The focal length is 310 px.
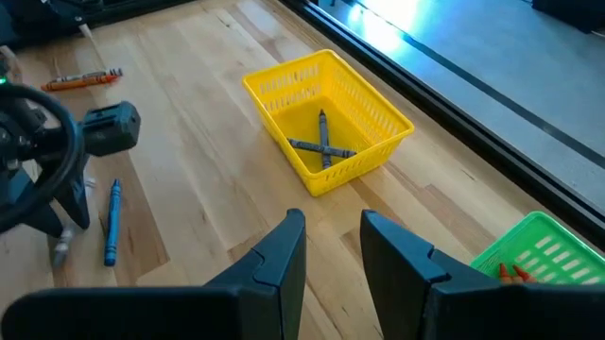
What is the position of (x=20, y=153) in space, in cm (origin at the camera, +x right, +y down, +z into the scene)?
(-19.9, -1.1, 20.9)

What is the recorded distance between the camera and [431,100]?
364 millimetres

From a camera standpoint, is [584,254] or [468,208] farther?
[468,208]

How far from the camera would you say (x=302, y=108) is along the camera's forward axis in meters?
0.38

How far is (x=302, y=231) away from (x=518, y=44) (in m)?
2.55

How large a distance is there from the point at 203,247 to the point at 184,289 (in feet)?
0.84

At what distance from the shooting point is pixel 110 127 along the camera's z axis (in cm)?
22.5

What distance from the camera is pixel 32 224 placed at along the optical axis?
251 mm

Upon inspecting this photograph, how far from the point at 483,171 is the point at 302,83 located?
221mm

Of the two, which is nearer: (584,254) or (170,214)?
(584,254)

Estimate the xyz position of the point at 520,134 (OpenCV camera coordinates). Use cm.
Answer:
(108.4, -18.0, 155.4)

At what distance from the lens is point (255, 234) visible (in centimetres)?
28.0

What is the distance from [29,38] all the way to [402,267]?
61.9 cm

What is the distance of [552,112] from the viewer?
5.400 feet

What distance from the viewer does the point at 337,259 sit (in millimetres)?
265

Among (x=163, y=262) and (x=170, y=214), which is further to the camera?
(x=170, y=214)

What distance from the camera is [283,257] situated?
6.9 cm
